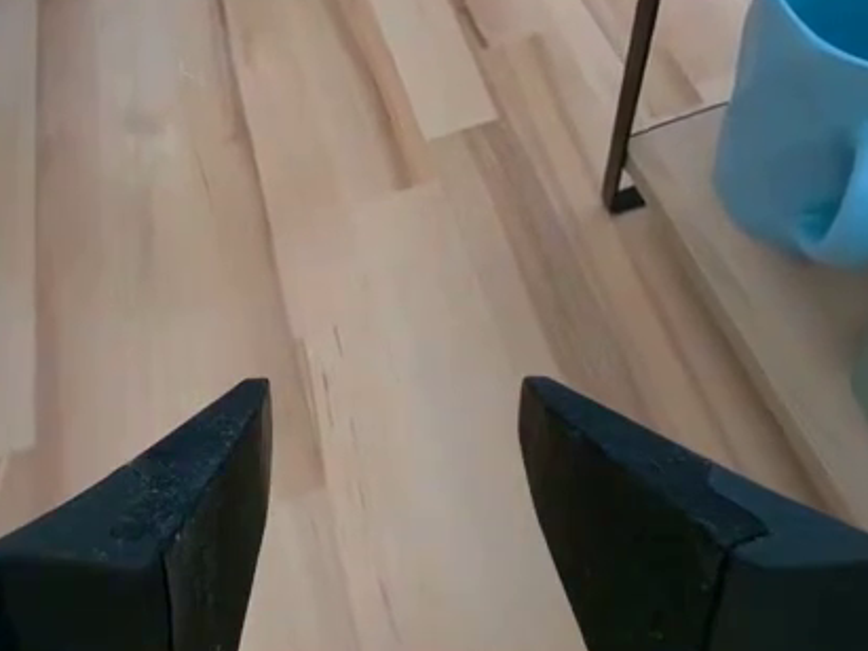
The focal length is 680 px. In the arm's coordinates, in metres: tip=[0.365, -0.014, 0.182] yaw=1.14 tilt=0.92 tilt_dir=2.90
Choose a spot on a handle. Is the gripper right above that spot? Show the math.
Handle: at (843, 239)
Going straight down, the gripper lands at: (480, 571)
Offset right in the picture ~ 0.109 m
Offset up in the picture ~ 0.063 m
Picture right, in the arm's axes = (cos(yaw), sin(yaw)) = (cos(1.14), sin(1.14)) = (0.418, 0.909)
Picture up, in the arm's axes = (-sin(yaw), cos(yaw)) = (-0.909, 0.418)
Move = offset right * picture right + offset up * picture up = 0.109 * (0.418, 0.909) + 0.063 * (-0.909, 0.418) = (-0.012, 0.125) m
New position = tip + move = (0.365, -0.014) + (-0.012, 0.125) = (0.353, 0.111) m
Distance to move = sqrt((-0.012)**2 + 0.125**2) = 0.126 m
Lined up (within 0.02 m)? 0.126 >= 0.02, so no
